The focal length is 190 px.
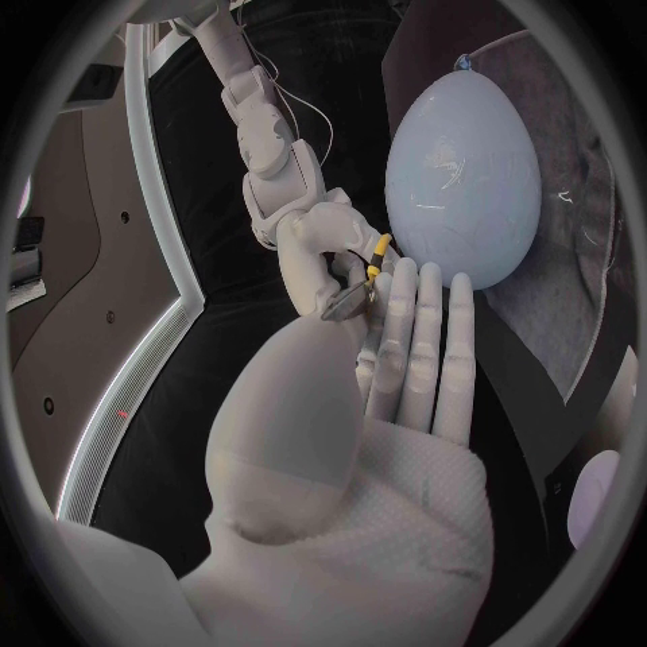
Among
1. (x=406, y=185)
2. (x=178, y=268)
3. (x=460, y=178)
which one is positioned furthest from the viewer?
(x=178, y=268)

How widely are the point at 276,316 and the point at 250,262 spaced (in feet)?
1.60

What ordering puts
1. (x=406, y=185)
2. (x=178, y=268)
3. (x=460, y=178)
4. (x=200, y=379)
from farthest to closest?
(x=178, y=268) > (x=200, y=379) > (x=406, y=185) > (x=460, y=178)

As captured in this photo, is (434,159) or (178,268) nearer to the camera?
(434,159)

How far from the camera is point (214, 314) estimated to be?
4.515ft

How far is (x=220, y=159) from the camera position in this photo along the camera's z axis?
3.156 ft

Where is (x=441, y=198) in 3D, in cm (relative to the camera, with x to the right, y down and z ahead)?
(9.3, -8.0, 11.6)

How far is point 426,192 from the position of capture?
12.4cm

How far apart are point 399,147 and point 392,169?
2.0cm

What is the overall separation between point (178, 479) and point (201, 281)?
1.35 metres

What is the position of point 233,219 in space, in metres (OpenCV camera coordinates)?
(-0.670, -0.622, 1.168)

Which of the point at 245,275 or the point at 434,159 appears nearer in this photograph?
the point at 434,159

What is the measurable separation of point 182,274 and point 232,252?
489mm

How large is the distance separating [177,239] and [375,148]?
160.4 cm

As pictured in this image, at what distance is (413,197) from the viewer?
5.45 inches

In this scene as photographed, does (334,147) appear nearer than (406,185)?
No

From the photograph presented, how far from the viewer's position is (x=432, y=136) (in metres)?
0.10

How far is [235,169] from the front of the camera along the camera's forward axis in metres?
1.00

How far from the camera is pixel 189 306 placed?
1326 mm

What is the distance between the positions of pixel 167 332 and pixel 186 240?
64.2 centimetres

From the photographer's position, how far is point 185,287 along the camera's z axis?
1.28 m

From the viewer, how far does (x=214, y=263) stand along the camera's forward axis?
4.400 ft

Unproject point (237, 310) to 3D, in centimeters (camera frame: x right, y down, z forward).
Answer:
(-67.1, -8.4, 131.7)
